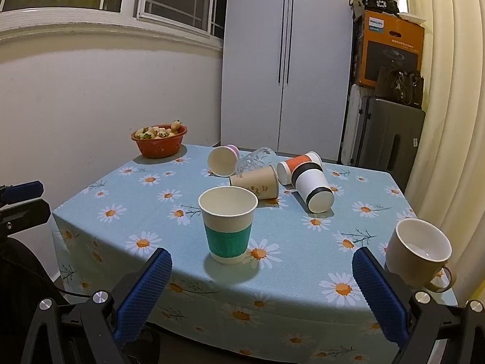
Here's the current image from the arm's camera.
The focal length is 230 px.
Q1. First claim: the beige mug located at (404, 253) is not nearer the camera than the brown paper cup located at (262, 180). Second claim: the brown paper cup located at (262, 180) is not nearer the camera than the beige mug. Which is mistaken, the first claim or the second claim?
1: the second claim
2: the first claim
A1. 2: the first claim

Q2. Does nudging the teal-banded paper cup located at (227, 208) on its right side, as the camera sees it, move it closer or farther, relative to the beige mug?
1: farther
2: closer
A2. 1: farther

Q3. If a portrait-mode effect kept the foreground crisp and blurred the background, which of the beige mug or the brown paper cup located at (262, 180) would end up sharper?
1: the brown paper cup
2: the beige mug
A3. 2: the beige mug

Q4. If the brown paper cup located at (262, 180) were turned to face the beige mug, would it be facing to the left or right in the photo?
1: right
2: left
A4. 1: right

